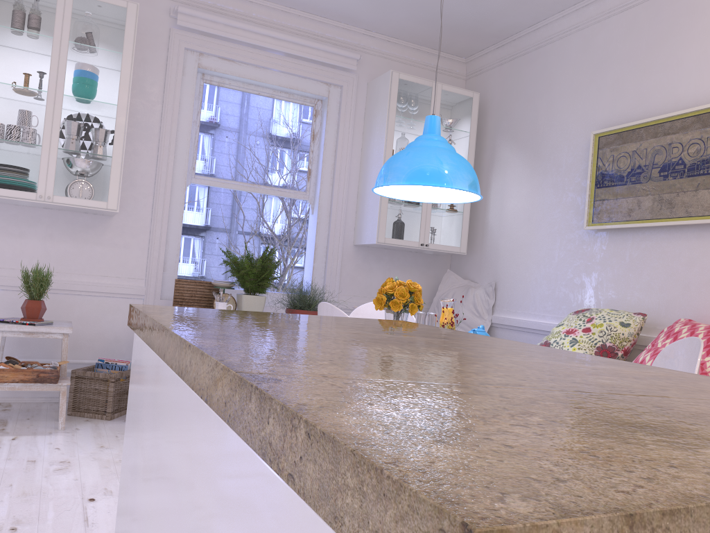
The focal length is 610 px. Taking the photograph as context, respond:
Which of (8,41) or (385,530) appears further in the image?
(8,41)

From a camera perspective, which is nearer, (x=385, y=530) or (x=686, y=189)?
(x=385, y=530)

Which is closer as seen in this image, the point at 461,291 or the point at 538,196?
the point at 538,196

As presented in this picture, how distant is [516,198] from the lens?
462 centimetres

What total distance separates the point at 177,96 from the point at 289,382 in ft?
13.8

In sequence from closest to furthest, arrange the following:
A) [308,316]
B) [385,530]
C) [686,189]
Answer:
[385,530] → [308,316] → [686,189]

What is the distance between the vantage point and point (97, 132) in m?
3.73

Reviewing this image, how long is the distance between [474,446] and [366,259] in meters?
4.64

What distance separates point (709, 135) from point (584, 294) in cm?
120

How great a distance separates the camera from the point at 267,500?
0.40m

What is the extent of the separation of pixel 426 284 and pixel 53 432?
3036mm

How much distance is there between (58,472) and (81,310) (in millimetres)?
1612

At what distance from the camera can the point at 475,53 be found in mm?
5130

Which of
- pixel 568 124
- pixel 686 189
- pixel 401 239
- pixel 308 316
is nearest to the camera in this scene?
pixel 308 316

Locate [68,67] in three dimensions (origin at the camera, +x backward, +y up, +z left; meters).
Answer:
(-3.65, 1.18, 1.70)

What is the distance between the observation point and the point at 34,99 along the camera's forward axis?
141 inches

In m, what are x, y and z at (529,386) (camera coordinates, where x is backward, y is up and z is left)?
(-0.57, -0.11, -0.16)

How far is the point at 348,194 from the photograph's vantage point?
489cm

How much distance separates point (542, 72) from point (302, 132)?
1.86 meters

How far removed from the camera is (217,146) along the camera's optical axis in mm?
4584

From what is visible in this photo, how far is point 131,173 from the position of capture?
419 centimetres

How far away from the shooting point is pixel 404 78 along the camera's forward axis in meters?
4.65

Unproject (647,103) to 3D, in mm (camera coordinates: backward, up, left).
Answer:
(-3642, 967, -1735)
